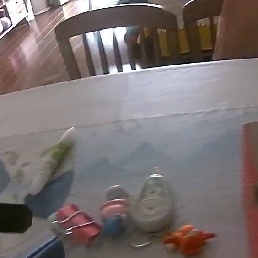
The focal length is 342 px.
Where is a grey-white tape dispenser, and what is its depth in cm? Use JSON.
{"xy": [155, 206], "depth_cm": 39.5}
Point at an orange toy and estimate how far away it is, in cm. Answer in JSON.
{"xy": [187, 240], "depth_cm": 35.4}
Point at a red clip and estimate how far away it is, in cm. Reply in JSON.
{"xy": [77, 226], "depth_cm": 37.1}
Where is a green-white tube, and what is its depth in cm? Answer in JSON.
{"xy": [55, 160], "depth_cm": 50.0}
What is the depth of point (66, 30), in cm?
108.3
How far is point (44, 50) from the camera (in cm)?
337.6
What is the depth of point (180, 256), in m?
0.357
